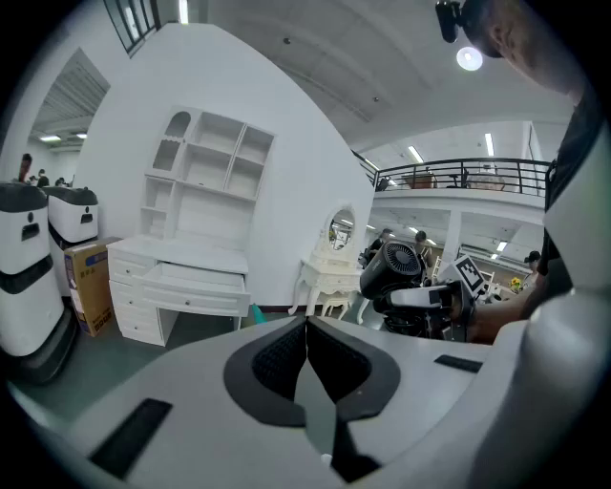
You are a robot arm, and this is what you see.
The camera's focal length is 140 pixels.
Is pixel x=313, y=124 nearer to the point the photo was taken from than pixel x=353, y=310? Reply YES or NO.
YES

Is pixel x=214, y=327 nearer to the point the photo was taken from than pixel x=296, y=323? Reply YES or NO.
NO

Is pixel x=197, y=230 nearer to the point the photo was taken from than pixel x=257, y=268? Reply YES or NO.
YES

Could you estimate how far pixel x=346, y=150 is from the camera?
1.77 metres

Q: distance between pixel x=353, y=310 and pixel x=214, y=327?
1.96 metres

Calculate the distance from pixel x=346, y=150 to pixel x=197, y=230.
2.08 metres

